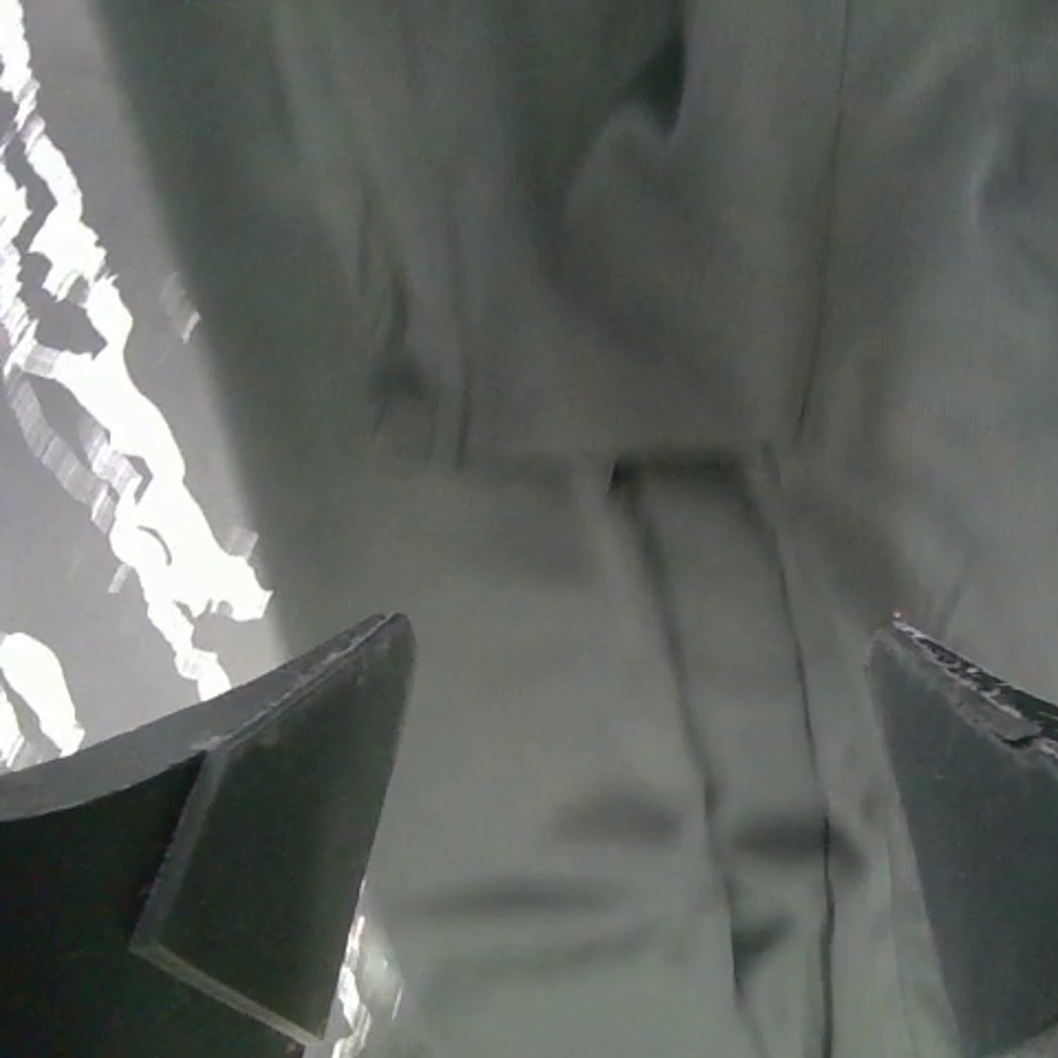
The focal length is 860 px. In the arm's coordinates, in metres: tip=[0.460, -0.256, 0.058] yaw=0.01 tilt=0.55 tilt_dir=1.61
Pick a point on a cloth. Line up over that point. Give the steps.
Cloth: pixel (673, 397)
Where the gripper would land: (646, 564)
Gap right in the picture ≈ 0.005 m
Gap up in the picture ≈ 0.037 m
Picture right, in the arm's axes = (cos(yaw), sin(yaw)) = (cos(0.01), sin(0.01)) = (1.000, 0.010)
Picture up, in the arm's axes = (-sin(yaw), cos(yaw)) = (-0.010, 1.000)
Move = gap right * picture right + gap up * picture up = 0.005 * (1.000, 0.010) + 0.037 * (-0.010, 1.000) = (0.005, 0.037) m
Goal = tip + move = (0.460, -0.256) + (0.005, 0.037) = (0.465, -0.219) m
Length of the move = sqrt(0.005^2 + 0.037^2) = 0.037 m
Lined up already (within 0.02 m)? 0.037 >= 0.02, so no
